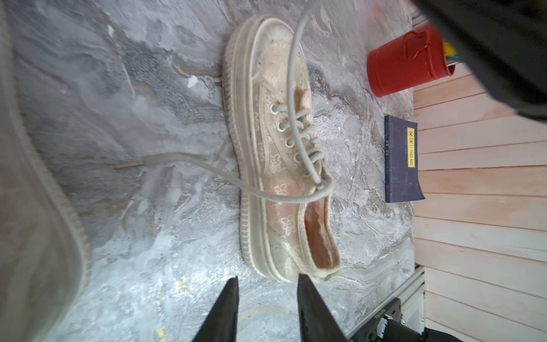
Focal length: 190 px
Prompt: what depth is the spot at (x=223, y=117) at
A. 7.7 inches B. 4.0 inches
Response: A.

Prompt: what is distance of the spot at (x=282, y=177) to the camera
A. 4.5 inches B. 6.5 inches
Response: B.

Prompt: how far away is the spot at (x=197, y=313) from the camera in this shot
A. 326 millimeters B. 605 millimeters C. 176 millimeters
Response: C.

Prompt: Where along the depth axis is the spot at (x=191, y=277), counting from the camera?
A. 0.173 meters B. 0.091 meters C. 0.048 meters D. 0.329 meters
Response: A.

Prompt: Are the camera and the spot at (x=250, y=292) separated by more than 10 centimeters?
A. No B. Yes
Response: B.

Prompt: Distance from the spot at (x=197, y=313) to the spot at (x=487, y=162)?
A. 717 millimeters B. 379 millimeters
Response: A.

